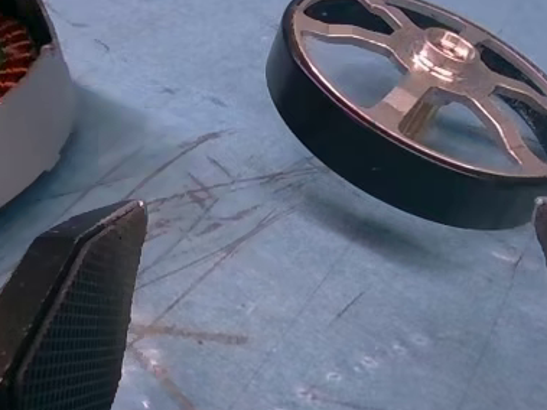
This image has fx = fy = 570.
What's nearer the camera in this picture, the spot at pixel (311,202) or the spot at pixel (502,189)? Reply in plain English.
Measured from the camera, the closer of the spot at pixel (311,202) and the spot at pixel (502,189) is the spot at pixel (502,189).
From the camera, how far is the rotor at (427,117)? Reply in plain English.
The range from the camera to the rotor at (427,117) is 6 in.
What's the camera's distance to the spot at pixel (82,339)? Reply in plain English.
The spot at pixel (82,339) sits 3 in from the camera.
